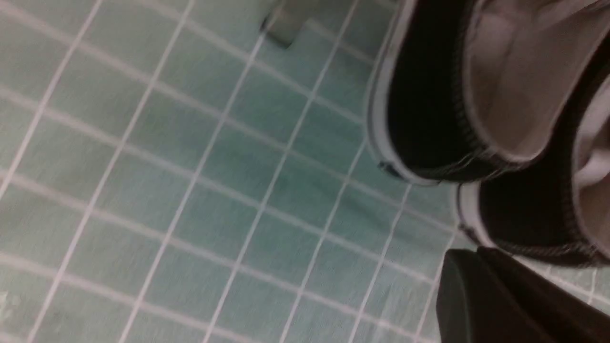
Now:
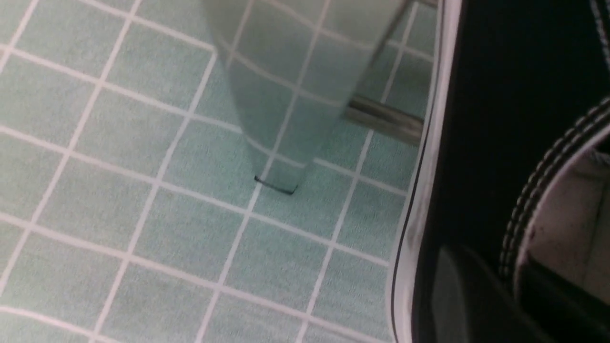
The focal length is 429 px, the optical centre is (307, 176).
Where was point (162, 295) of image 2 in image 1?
[180, 113]
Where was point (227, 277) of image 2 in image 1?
[231, 107]
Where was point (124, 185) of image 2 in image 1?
[153, 20]
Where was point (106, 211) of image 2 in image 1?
[136, 40]
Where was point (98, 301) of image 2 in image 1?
[129, 111]
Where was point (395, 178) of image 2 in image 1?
[365, 50]
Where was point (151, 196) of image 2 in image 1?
[177, 30]
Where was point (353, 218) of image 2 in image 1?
[331, 76]
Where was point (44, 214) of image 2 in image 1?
[84, 34]
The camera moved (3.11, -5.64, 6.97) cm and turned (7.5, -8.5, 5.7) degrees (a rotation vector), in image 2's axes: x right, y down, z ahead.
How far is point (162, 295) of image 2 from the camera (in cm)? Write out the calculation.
In image 1: (180, 113)
Lens distortion: small
Without the rotation = (180, 113) rotated by (-7.5, 8.5, -5.7) degrees = (245, 180)
Parallax in y = 180 − 295 = -115 px
Pixels from centre = 180 − 176 = 4 px
Depth = (focal length × move down − pixels from centre × move ahead) ÷ parallax = (429 × (-5.64) − 4 × 6.97) ÷ (-115) = (-2419.56 − 27.88) ÷ (-115) = -2447.44 ÷ (-115) = 21.3 cm
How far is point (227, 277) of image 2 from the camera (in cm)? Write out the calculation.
In image 1: (231, 107)
Lens distortion: small
Without the rotation = (231, 107) rotated by (-7.5, 8.5, -5.7) degrees = (292, 169)
Parallax in y = 169 − 277 = -108 px
Pixels from centre = 169 − 176 = -7 px
Depth = (focal length × move down − pixels from centre × move ahead) ÷ parallax = (429 × (-5.64) − (-7) × 6.97) ÷ (-108) = (-2419.56 − (-48.79)) ÷ (-108) = -2370.77 ÷ (-108) = 22.0 cm
